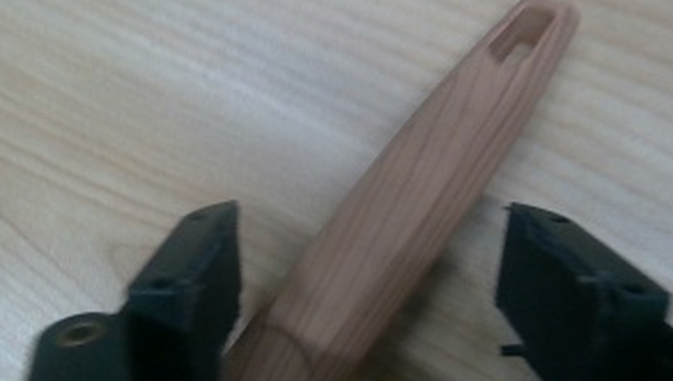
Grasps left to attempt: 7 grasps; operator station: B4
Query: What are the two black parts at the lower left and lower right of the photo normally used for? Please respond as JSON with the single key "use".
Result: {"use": "gripping objects"}
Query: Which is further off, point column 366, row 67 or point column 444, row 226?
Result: Point column 366, row 67
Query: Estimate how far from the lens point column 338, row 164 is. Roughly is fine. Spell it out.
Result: Thirteen centimetres
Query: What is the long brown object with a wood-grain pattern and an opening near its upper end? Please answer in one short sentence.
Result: It is a handle.
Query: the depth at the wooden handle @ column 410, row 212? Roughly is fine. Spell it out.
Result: Eleven centimetres
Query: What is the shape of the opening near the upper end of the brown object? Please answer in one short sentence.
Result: The opening is an elongated slot.
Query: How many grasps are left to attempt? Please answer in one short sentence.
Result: There are 7 grasps left to attempt.
